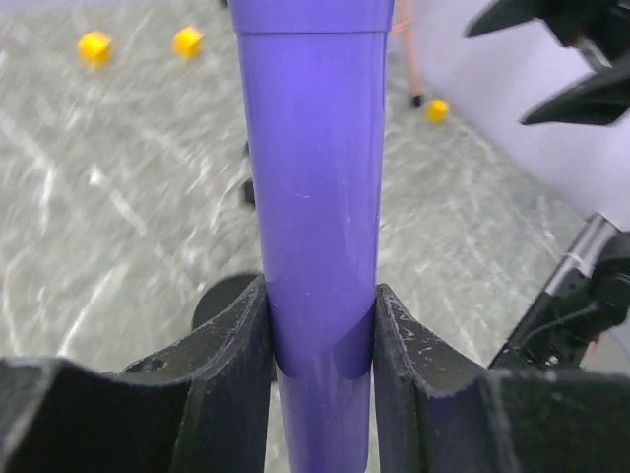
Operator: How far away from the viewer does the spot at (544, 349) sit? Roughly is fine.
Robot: roughly 19 inches
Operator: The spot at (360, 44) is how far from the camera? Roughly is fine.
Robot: roughly 3 inches
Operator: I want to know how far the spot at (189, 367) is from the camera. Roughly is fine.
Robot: roughly 3 inches
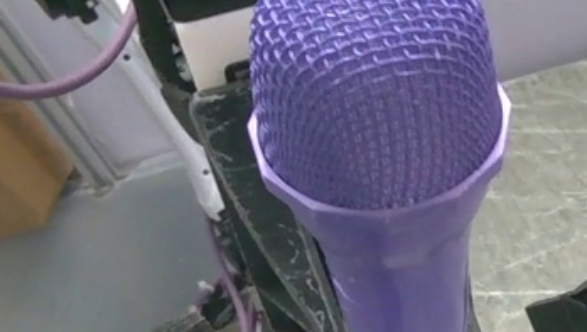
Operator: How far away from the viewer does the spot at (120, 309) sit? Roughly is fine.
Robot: roughly 33 inches
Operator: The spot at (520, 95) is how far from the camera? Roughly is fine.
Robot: roughly 35 inches
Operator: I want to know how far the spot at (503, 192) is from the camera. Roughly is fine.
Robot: roughly 30 inches
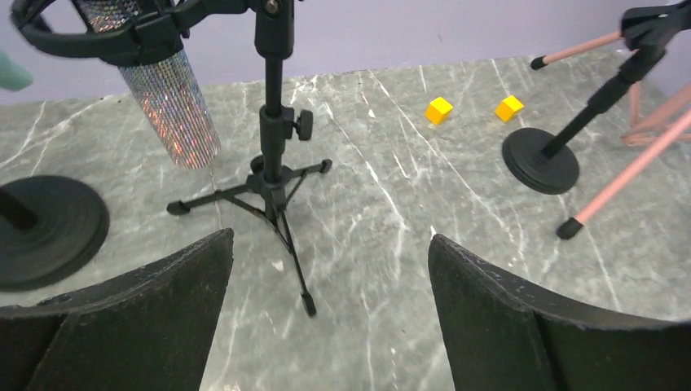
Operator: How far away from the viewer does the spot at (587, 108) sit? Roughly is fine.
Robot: roughly 16 inches
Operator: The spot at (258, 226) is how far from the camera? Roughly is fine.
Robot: roughly 15 inches
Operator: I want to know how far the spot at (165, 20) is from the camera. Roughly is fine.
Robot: roughly 6 inches
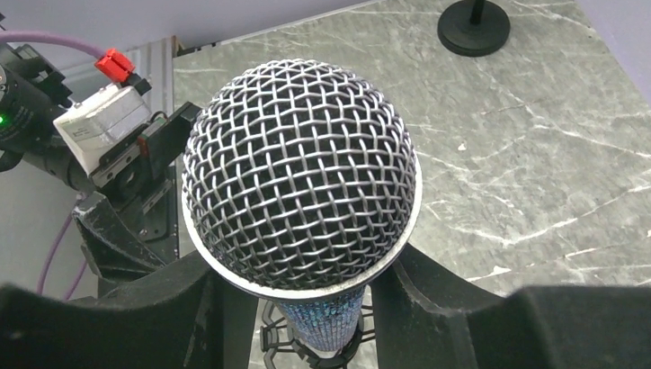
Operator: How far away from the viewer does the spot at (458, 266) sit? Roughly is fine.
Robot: roughly 20 inches
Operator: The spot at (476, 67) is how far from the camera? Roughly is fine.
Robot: roughly 24 inches
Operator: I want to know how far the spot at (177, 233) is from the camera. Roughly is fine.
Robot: roughly 23 inches
